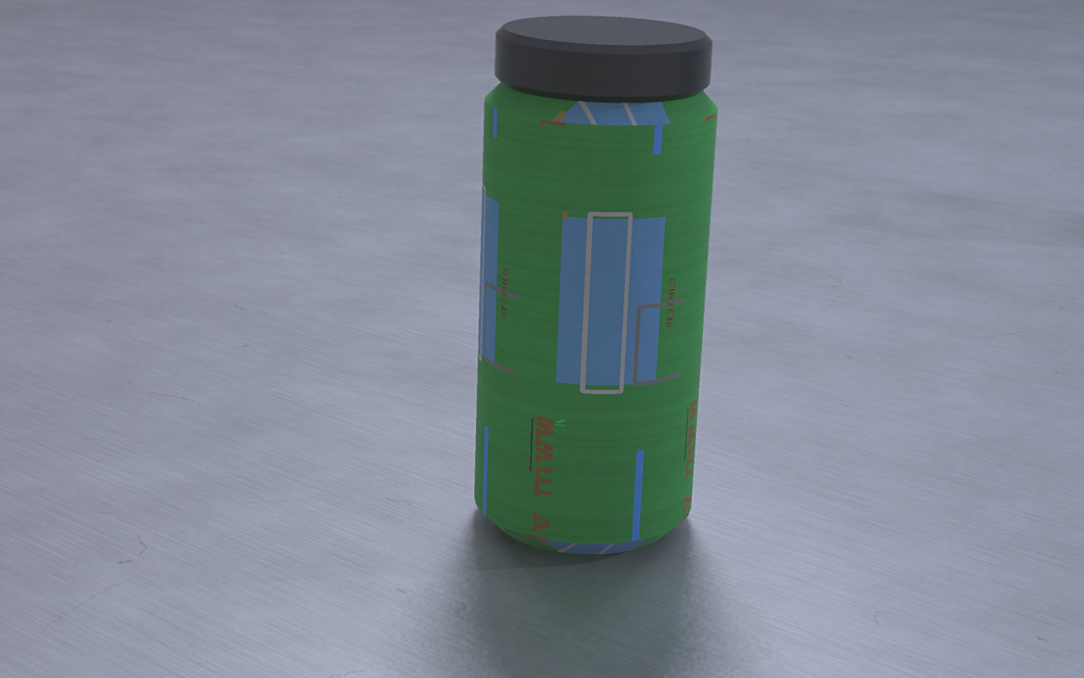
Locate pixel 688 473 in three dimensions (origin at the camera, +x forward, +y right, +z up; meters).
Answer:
(0.504, 0.042, -0.038)

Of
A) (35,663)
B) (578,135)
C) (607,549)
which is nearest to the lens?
(35,663)

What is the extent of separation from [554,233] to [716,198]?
1.530 ft

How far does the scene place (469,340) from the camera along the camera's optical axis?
679 mm

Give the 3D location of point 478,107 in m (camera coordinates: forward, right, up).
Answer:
(1.144, -0.041, 0.151)

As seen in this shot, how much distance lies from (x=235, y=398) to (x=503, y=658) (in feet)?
0.670

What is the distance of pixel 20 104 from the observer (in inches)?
43.18

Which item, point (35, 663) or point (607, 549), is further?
point (607, 549)

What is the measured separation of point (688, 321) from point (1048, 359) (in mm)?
252

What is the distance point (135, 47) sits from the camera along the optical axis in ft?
4.343

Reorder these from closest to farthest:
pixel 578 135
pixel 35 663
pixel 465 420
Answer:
pixel 35 663, pixel 578 135, pixel 465 420

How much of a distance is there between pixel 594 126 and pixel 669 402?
82 mm

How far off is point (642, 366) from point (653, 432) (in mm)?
20

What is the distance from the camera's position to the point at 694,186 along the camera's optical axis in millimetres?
471

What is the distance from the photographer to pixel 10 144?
98.5 centimetres

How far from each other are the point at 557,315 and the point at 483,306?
1.15 inches

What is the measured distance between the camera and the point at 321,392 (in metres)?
0.617

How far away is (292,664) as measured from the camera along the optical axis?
1.415 ft

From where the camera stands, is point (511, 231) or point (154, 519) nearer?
point (511, 231)

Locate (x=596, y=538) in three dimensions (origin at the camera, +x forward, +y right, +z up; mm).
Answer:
(490, 15, -56)

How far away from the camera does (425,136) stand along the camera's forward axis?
1.046 metres

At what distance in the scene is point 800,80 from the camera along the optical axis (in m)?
1.292
